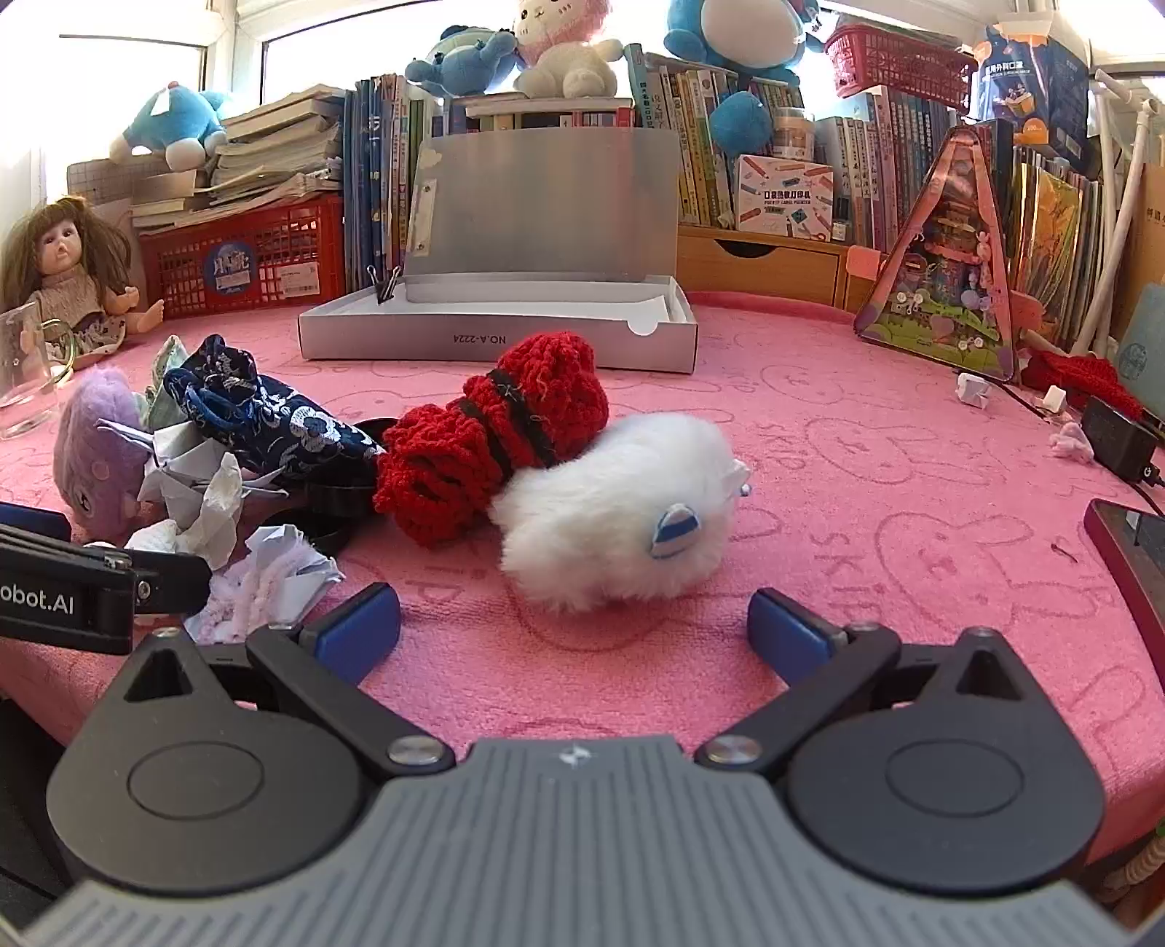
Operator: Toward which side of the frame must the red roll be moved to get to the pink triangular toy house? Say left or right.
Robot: Right
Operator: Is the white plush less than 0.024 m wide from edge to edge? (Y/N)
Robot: N
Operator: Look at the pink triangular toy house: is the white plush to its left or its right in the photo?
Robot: Left
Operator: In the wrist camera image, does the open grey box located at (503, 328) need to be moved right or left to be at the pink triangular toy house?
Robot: Right
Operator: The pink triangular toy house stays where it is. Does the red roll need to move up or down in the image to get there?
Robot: Up
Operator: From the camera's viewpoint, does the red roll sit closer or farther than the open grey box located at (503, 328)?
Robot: Closer
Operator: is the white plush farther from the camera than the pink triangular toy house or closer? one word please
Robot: Closer
